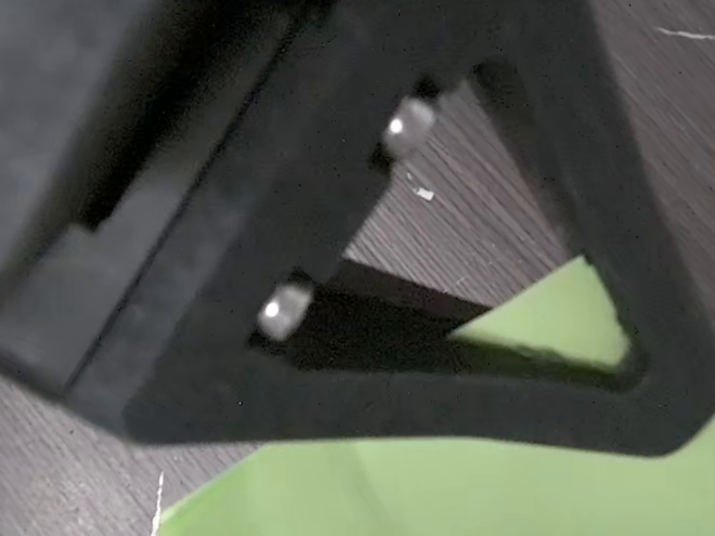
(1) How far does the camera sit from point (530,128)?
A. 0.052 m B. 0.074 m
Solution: B.
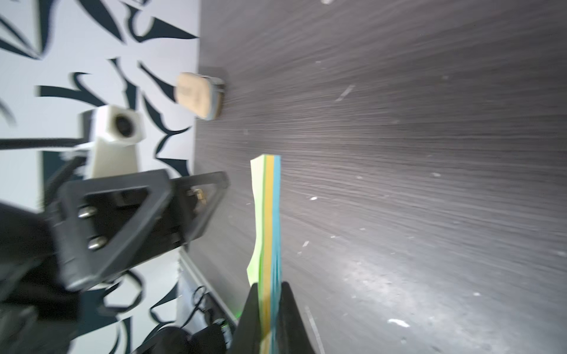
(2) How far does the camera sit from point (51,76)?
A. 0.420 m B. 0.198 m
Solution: A.
